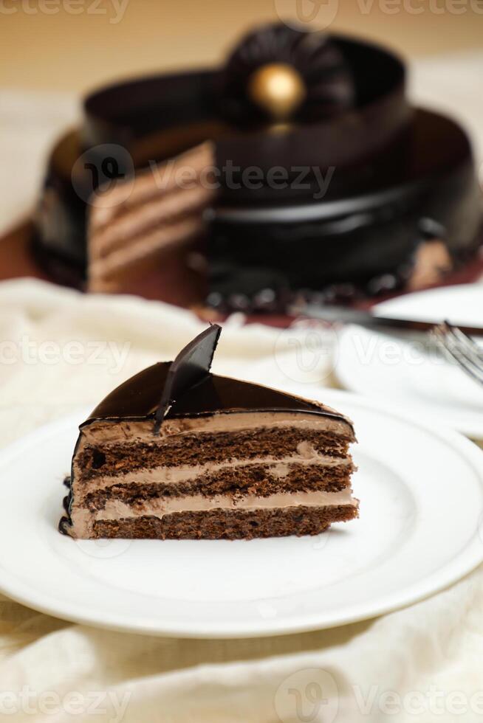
Depth reading at the gold chocolate sphere at (277, 89)?
Answer: about 956 mm
Is point (182, 479) or point (333, 187) the nearer one?
Answer: point (182, 479)
Could you estimate how far the chocolate curl garnish at (188, 369) is from the camera?
Answer: about 530 mm
